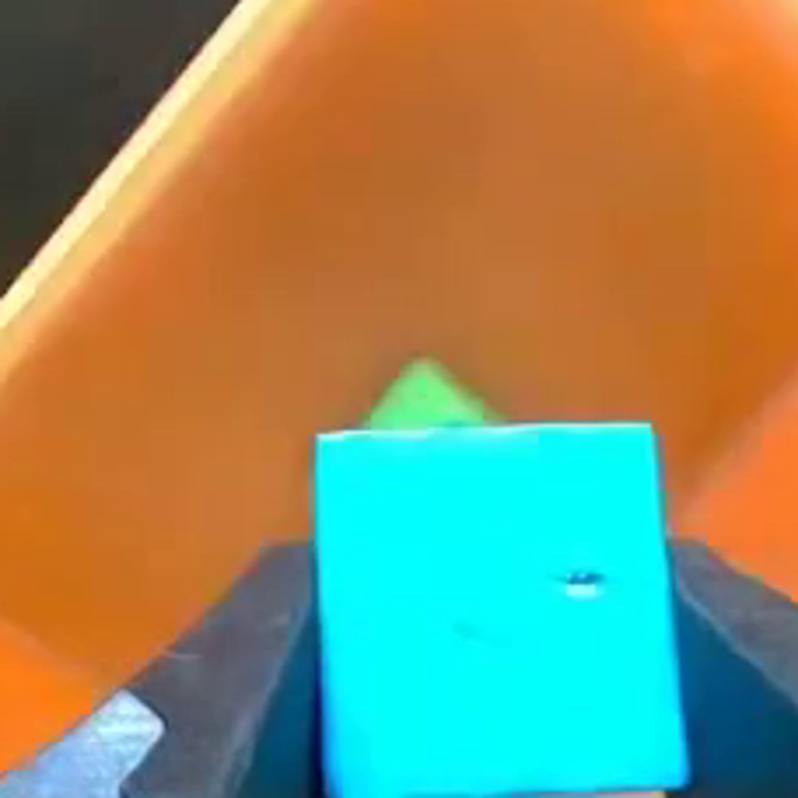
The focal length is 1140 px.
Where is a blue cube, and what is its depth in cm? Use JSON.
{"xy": [491, 530], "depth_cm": 9.6}
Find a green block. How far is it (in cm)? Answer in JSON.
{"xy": [428, 393], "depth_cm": 20.2}
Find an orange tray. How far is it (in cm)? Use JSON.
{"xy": [708, 117], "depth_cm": 19.7}
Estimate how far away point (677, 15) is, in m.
0.19
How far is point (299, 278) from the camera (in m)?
0.20
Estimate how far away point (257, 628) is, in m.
0.08
